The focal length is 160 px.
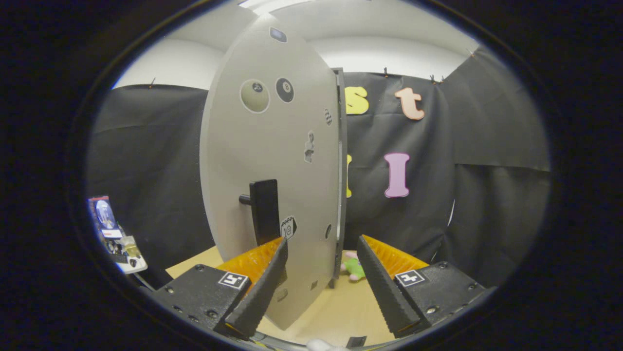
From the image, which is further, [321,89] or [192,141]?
[192,141]

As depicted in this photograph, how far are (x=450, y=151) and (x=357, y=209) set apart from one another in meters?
0.81

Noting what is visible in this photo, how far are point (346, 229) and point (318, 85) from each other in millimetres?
999

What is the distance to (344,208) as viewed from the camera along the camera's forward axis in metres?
0.45

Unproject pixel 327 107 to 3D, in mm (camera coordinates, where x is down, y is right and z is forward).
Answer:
(-203, 26, 345)

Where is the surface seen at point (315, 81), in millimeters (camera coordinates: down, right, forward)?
(-253, -3, 287)

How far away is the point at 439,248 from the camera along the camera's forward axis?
33.75 inches

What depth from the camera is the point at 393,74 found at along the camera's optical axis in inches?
31.75

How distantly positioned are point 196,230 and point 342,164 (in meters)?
1.27

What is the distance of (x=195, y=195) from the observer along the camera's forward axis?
0.98 meters

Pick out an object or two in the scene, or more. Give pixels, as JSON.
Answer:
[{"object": "small white shelf", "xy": [134, 268]}, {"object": "wooden floor", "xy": [336, 312]}]

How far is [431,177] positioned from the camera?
847 millimetres

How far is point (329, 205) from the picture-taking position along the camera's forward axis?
0.39 meters

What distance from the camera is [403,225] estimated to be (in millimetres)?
944

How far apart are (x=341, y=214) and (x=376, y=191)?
1.944 ft

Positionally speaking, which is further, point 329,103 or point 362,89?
point 362,89

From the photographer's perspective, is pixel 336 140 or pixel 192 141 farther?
pixel 192 141

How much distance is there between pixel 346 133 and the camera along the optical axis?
1.376 ft
